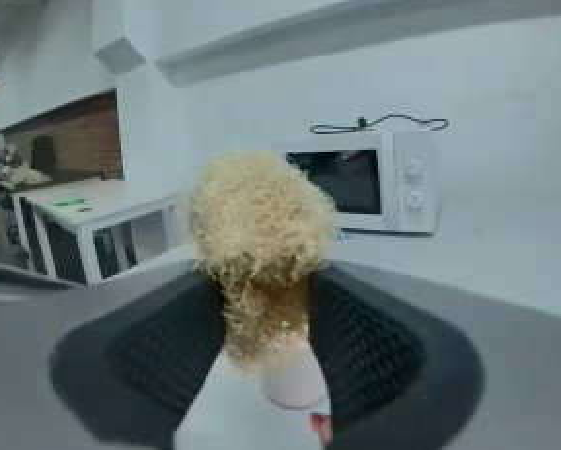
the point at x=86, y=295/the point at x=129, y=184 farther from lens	The point at x=129, y=184.
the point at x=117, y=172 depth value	214 cm.
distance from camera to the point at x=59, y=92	217 cm.
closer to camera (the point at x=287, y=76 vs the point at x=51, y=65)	The point at x=287, y=76.
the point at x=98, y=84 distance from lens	180 cm.
